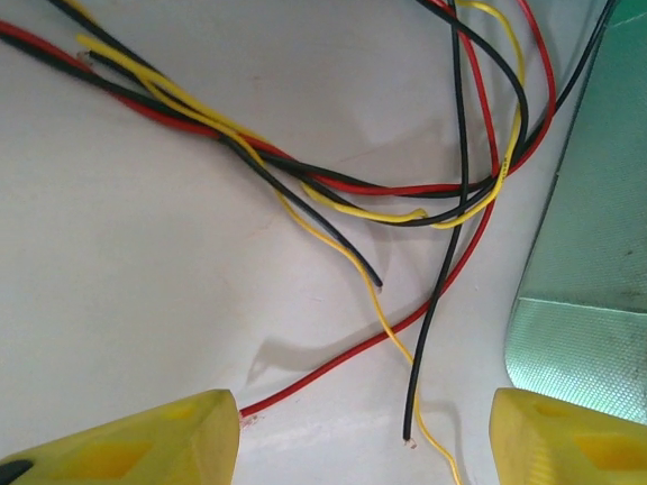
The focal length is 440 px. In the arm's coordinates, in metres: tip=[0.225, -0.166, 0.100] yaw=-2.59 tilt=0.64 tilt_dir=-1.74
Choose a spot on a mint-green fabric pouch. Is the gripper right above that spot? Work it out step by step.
Mint-green fabric pouch: at (611, 332)
Where the gripper would land: (265, 342)
Error right in the picture ≈ 0.120 m
Error up in the picture ≈ 0.002 m
Picture right, in the arm's axes = (cos(yaw), sin(yaw)) = (cos(-2.59), sin(-2.59)) = (-0.852, -0.524)
Picture up, in the arm's axes = (-sin(yaw), cos(yaw)) = (0.524, -0.852)
Move = error right × picture right + error up × picture up = 0.120 × (-0.852, -0.524) + 0.002 × (0.524, -0.852) = (-0.101, -0.065) m
Target = tip + move = (0.225, -0.166) + (-0.101, -0.065) = (0.124, -0.231) m
Distance to move = √((-0.101)² + (-0.065)²) = 0.120 m
Lined up (within 0.02 m)? 0.120 ≥ 0.02, so no
